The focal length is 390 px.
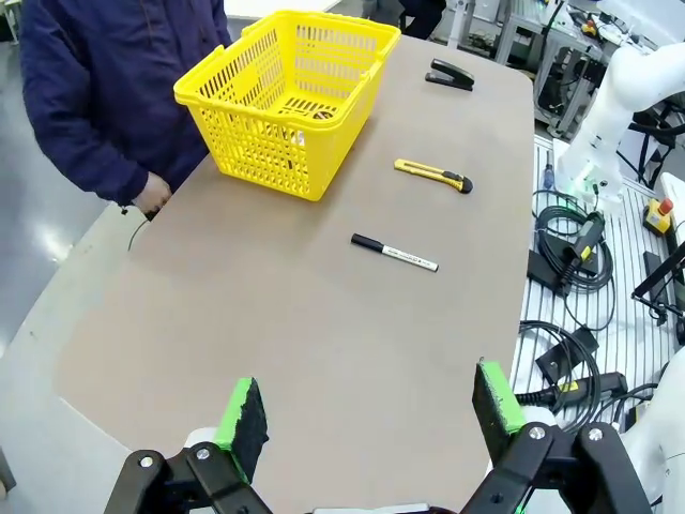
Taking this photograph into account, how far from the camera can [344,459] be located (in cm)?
41.8

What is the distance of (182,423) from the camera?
427 millimetres

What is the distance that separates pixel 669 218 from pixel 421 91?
2.596 feet

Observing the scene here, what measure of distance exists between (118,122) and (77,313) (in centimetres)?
120.3

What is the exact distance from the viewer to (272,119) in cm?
45.2

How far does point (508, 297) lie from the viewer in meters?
0.551

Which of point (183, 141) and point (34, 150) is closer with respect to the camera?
point (183, 141)

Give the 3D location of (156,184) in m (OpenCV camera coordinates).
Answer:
(-0.349, -0.144, 0.669)

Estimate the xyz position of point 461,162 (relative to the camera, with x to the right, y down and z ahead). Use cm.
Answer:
(23.3, -18.9, 70.6)

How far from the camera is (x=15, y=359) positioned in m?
1.255

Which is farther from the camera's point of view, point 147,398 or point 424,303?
point 424,303

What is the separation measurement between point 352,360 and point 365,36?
1.870ft

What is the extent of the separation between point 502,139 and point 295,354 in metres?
0.618

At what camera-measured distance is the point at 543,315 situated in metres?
0.699

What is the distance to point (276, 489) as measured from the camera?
0.393 metres

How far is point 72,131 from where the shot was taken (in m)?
0.516

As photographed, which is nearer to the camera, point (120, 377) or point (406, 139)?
point (120, 377)

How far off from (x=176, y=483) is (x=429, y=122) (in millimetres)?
797

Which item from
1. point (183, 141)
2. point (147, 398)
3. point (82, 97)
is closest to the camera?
point (147, 398)

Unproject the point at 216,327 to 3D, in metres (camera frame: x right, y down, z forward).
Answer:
(-0.168, 0.090, 0.500)

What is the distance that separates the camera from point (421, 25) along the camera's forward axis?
2.519m

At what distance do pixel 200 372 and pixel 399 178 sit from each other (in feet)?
1.491

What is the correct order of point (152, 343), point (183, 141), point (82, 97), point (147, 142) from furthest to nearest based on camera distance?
1. point (183, 141)
2. point (147, 142)
3. point (82, 97)
4. point (152, 343)
